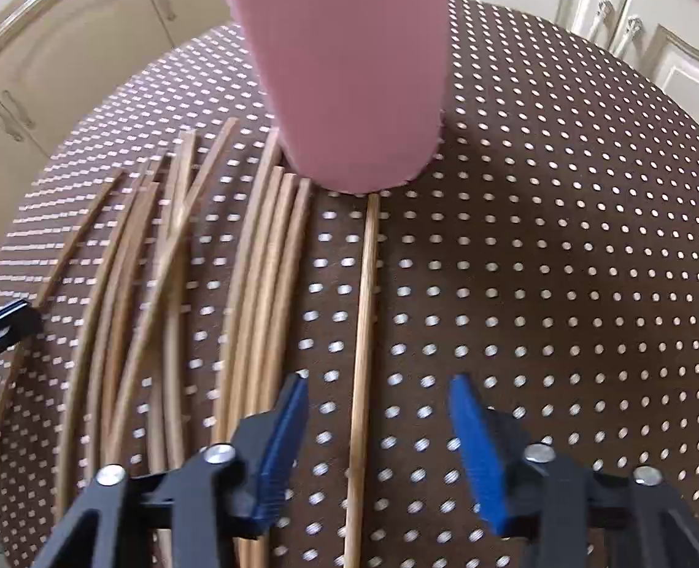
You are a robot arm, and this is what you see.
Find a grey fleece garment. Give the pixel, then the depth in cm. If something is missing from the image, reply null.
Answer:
null
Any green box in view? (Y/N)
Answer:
N
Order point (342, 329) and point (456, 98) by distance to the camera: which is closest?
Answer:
point (342, 329)
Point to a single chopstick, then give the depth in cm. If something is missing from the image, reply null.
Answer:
(363, 338), 12.3 cm
